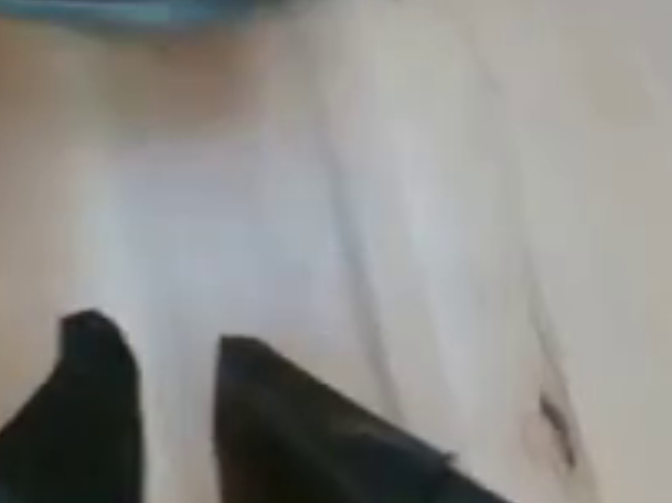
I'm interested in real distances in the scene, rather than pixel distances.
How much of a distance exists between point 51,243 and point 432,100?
0.202ft

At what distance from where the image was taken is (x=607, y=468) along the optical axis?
0.169m

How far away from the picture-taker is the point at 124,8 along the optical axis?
0.499 ft

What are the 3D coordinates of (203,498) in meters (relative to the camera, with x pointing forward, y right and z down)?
(0.153, -0.019, 0.035)

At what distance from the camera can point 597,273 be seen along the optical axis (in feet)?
0.567

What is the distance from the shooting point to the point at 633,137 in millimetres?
177

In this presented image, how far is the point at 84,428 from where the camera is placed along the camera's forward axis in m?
0.080

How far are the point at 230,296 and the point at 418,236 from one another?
30 mm

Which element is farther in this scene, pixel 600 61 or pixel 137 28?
pixel 600 61

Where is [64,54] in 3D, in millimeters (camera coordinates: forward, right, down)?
(155, -40, -29)

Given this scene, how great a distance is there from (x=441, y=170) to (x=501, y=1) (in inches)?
1.14

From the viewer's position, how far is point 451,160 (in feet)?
0.555

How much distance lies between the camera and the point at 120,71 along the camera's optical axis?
0.157 metres

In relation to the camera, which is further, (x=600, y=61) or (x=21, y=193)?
(x=600, y=61)

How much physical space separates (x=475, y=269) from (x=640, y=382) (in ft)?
0.094

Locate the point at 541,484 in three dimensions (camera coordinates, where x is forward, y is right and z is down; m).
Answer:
(0.166, 0.028, 0.033)

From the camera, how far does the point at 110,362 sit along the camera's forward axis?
96mm

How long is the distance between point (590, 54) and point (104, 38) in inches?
2.96

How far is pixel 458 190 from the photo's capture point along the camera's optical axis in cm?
16.9

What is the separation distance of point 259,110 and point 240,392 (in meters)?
0.077
